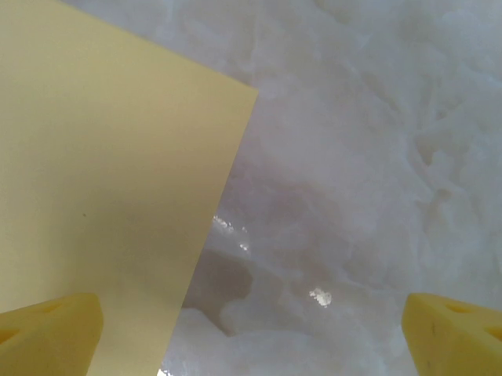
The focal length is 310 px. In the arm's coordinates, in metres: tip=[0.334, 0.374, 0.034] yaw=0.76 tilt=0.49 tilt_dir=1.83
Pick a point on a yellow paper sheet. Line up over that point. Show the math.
Yellow paper sheet: at (121, 132)
Where the gripper would land: (236, 282)
Gap right in the picture ≈ -0.040 m
Gap up in the picture ≈ 0.055 m
Picture right, in the arm's axes = (cos(yaw), sin(yaw)) = (cos(0.76), sin(0.76)) = (0.725, 0.689)
Picture up, in the arm's axes = (-sin(yaw), cos(yaw)) = (-0.689, 0.725)
Move = gap right × picture right + gap up × picture up = -0.040 × (0.725, 0.689) + 0.055 × (-0.689, 0.725) = (-0.067, 0.012) m
New position = tip + move = (0.334, 0.374) + (-0.067, 0.012) = (0.267, 0.386) m
Length of the move = √((-0.067)² + 0.012²) = 0.068 m
Lined up before moving (within 0.02 m)? 0.068 ≥ 0.02, so no
